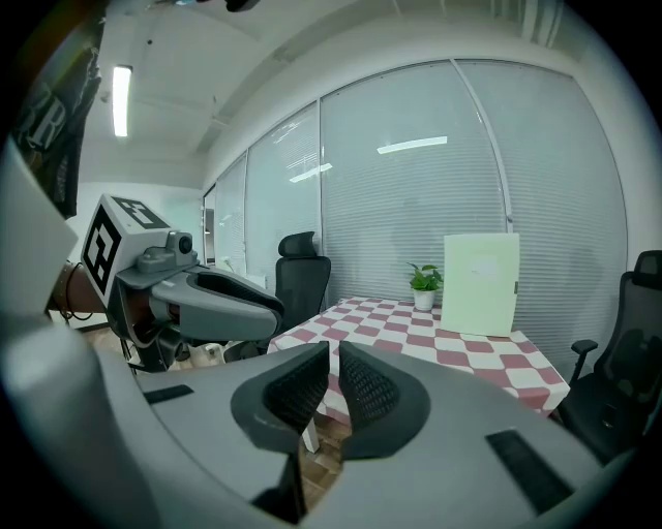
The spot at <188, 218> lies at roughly 256.3cm from the camera.
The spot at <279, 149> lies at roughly 128.2cm from the camera.
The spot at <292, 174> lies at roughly 120.7cm from the camera.
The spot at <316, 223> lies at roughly 111.2cm from the camera.
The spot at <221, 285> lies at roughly 14.6cm from the camera.
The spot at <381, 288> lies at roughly 91.5cm from the camera.
